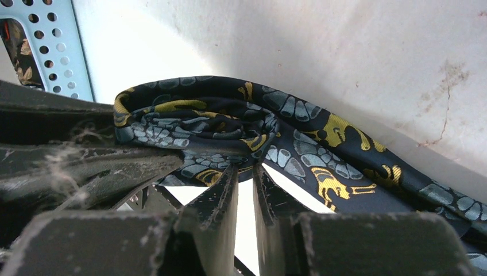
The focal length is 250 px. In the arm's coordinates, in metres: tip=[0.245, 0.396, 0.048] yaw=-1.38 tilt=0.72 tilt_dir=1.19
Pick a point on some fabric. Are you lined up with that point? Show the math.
Fabric: pixel (232, 121)
Spot straight below the gripper: (244, 168)
Gap right in the image ≈ -0.008 m
Gap up in the image ≈ 0.029 m
Image right, in the arm's axes = (cos(yaw), sin(yaw)) = (cos(-1.38), sin(-1.38)) = (0.190, -0.982)
Image up, in the arm's axes = (-sin(yaw), cos(yaw)) = (0.982, 0.190)
Move = gap right × image right + gap up × image up = -0.008 × (0.190, -0.982) + 0.029 × (0.982, 0.190) = (0.027, 0.013) m
Target = tip + move = (0.245, 0.396) + (0.027, 0.013) = (0.272, 0.409) m
Distance to move = √(0.027² + 0.013²) = 0.030 m
Lined up (within 0.02 m)? 0.030 ≥ 0.02, so no
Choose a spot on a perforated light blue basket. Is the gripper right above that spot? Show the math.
Perforated light blue basket: pixel (47, 18)
Spot straight below the gripper: (244, 168)
Gap right in the image ≈ -0.241 m
Gap up in the image ≈ 0.074 m
Image right, in the arm's axes = (cos(yaw), sin(yaw)) = (cos(-1.38), sin(-1.38)) = (0.190, -0.982)
Image up, in the arm's axes = (-sin(yaw), cos(yaw)) = (0.982, 0.190)
Move = gap right × image right + gap up × image up = -0.241 × (0.190, -0.982) + 0.074 × (0.982, 0.190) = (0.027, 0.251) m
Target = tip + move = (0.245, 0.396) + (0.027, 0.251) = (0.272, 0.647) m
Distance to move = √(0.027² + 0.251²) = 0.252 m
Lined up (within 0.02 m)? 0.252 ≥ 0.02, so no
